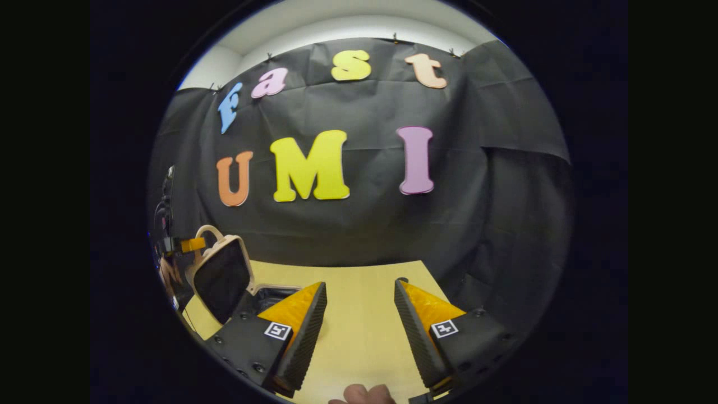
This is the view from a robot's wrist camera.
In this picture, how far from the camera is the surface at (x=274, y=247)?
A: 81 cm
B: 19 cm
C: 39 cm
A
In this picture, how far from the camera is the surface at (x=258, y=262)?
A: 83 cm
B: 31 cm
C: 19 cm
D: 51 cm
A
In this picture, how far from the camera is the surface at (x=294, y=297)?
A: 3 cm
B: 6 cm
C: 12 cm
C
